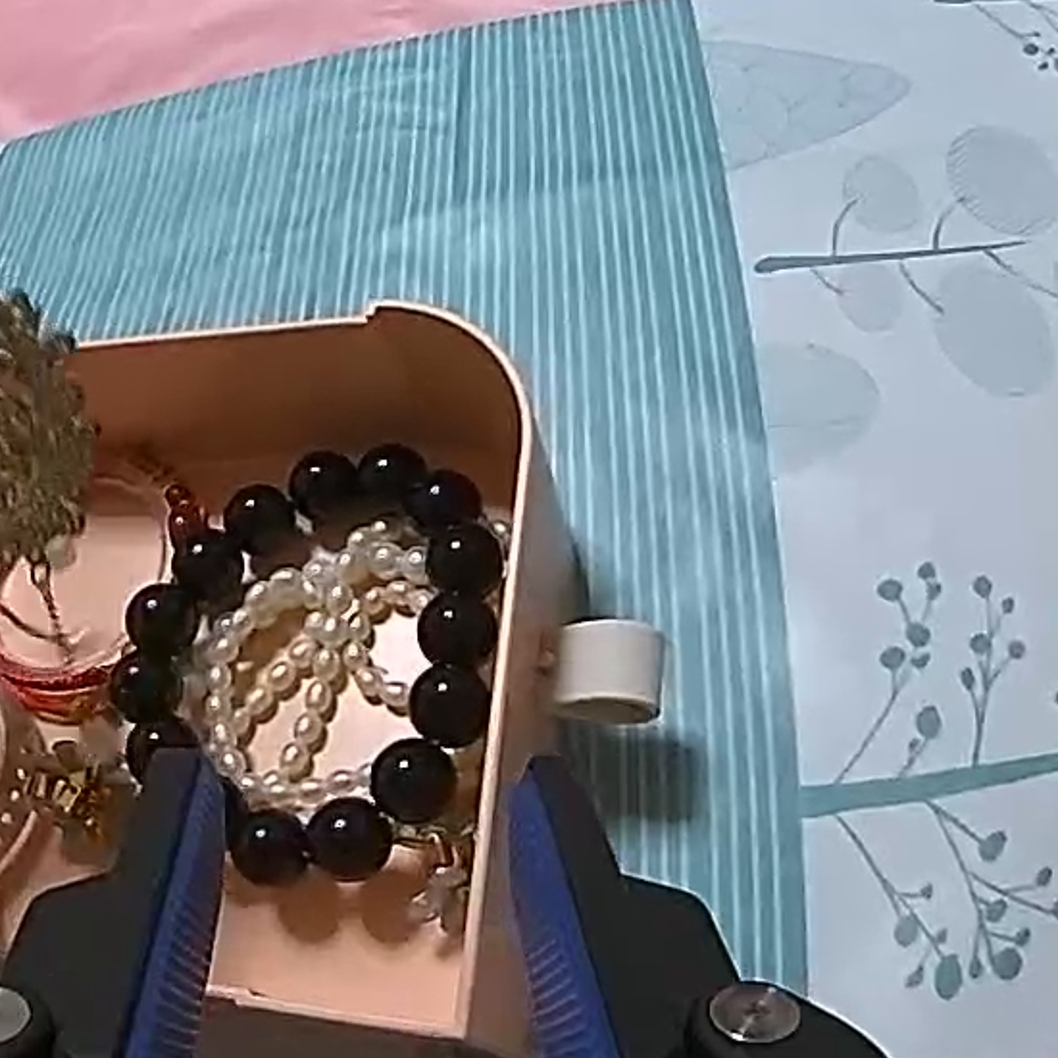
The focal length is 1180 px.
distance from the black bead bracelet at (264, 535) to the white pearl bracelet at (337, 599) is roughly 2.1 centimetres
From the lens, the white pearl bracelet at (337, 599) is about 24.5 centimetres away.
